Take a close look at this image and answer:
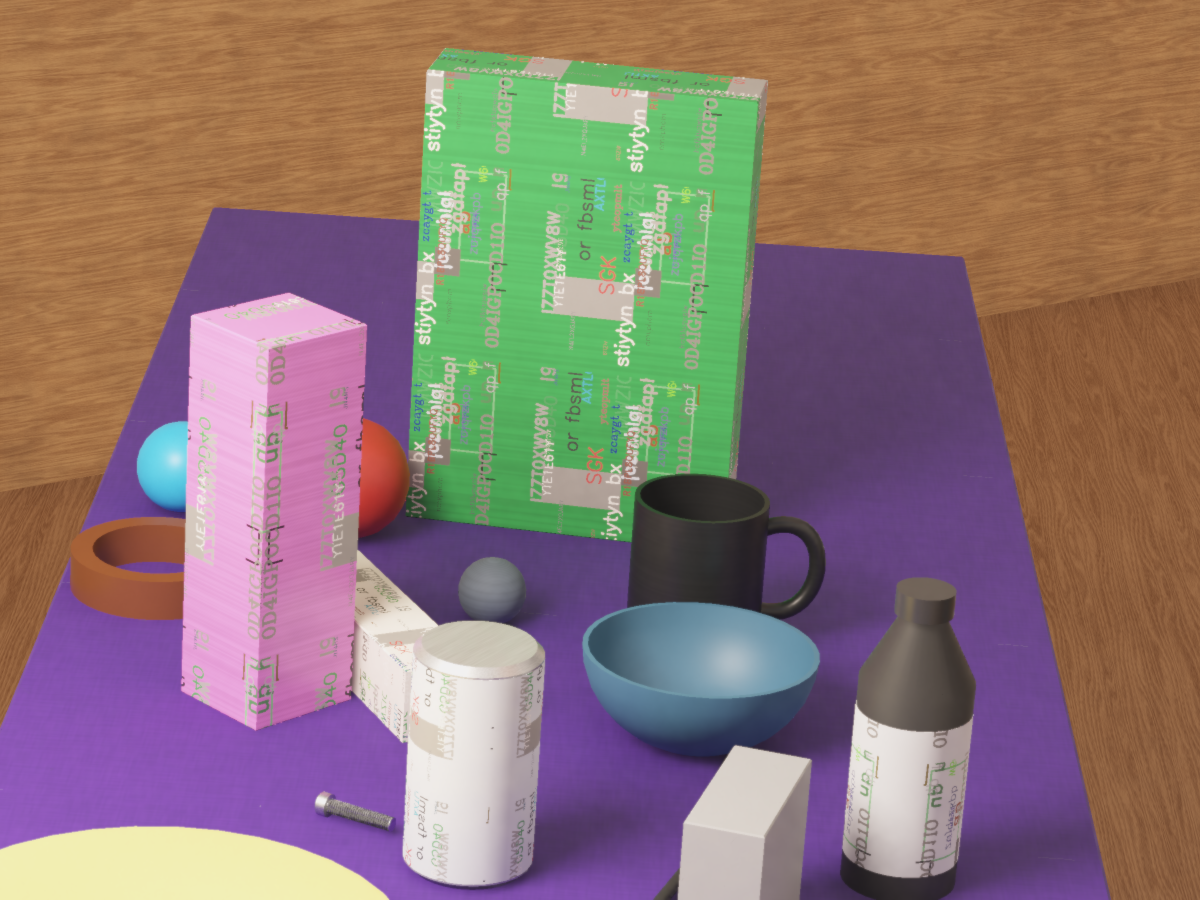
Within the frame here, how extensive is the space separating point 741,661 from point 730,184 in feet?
1.013

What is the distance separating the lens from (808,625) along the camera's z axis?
2.232 m

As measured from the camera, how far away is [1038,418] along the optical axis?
5.144m

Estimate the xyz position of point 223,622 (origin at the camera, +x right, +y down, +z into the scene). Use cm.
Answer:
(-20.5, 9.4, 204.6)

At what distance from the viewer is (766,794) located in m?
1.825

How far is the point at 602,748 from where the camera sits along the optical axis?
2053 mm

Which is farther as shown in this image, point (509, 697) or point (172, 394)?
point (172, 394)

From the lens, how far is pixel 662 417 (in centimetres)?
230.5

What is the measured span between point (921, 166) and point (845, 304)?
2.600 meters

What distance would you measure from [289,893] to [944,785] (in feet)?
1.087

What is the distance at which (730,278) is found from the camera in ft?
7.442

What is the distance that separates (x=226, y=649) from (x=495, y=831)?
0.805 feet

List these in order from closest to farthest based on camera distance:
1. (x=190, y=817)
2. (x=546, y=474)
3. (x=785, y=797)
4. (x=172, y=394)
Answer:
1. (x=785, y=797)
2. (x=190, y=817)
3. (x=546, y=474)
4. (x=172, y=394)

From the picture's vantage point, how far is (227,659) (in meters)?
2.050

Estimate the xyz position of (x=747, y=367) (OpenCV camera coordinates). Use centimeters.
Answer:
(10.5, -5.8, 266.3)

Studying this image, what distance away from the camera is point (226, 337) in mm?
1992

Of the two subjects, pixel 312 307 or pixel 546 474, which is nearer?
pixel 312 307
